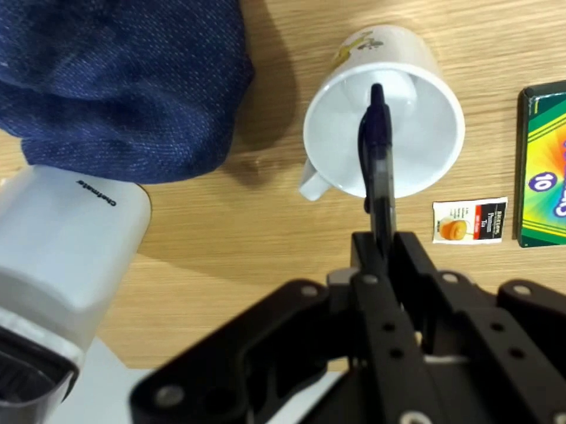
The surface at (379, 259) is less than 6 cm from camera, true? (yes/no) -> No.
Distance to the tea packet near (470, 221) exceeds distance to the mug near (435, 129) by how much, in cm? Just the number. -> 14.0
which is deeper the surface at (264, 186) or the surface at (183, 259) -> surface at (183, 259)
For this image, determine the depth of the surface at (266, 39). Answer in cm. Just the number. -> 31.2
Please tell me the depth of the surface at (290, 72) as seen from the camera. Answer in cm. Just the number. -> 32.7
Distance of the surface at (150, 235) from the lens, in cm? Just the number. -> 47.8
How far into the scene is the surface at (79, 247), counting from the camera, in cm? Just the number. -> 35.0
